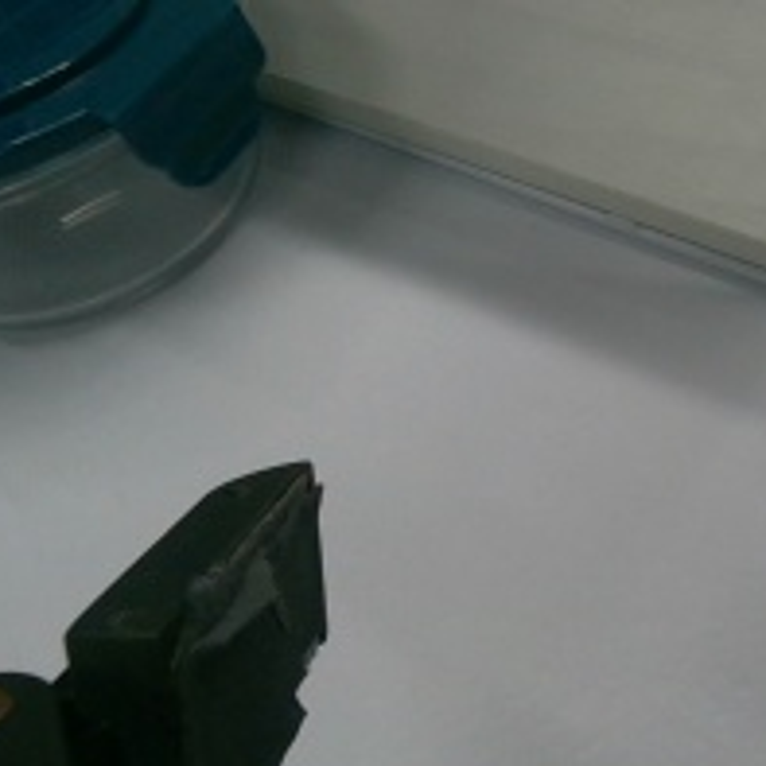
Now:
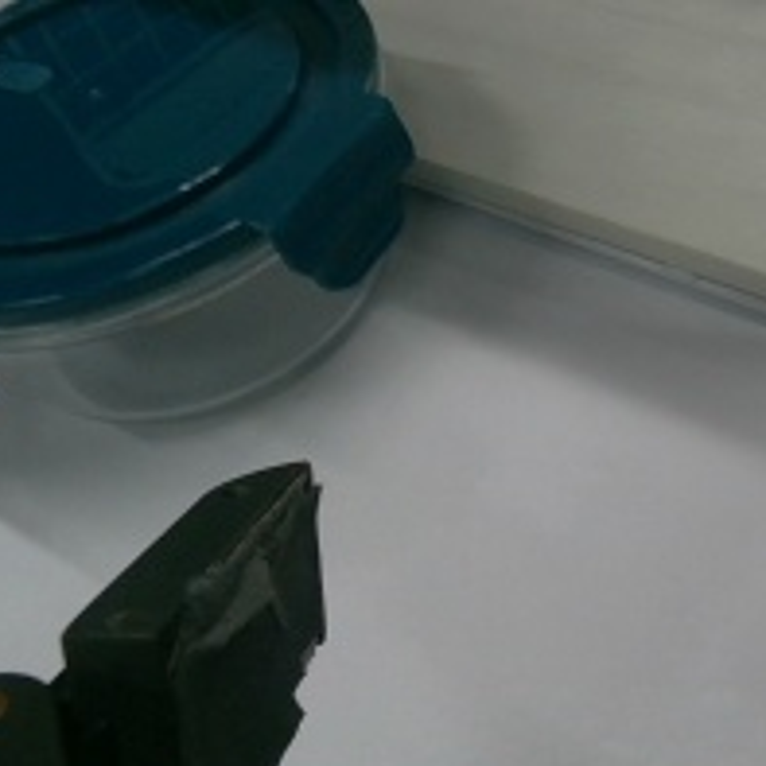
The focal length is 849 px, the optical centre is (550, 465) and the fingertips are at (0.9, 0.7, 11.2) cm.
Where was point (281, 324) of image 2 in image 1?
[144, 232]
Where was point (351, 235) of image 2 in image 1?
[202, 132]
